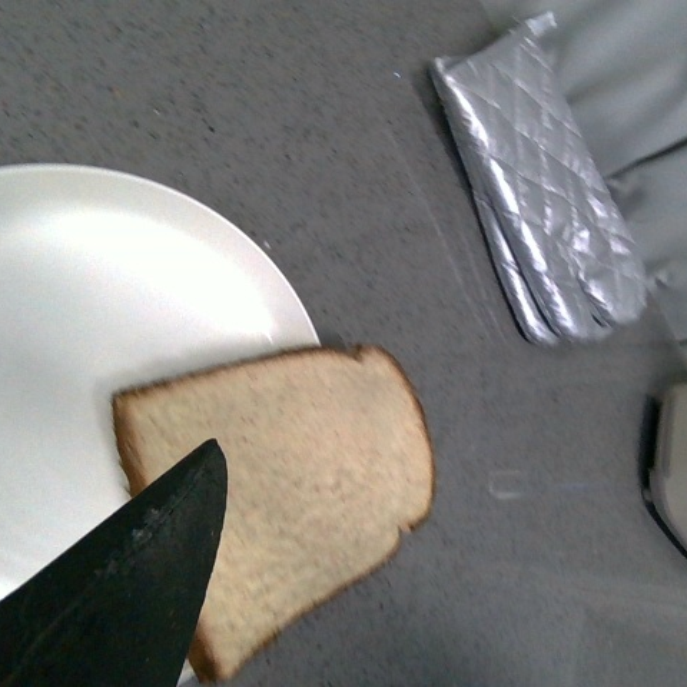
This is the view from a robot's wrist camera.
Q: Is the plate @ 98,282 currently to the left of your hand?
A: Yes.
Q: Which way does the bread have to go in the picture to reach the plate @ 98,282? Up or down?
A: Up.
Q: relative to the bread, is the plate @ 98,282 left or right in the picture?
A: Left.
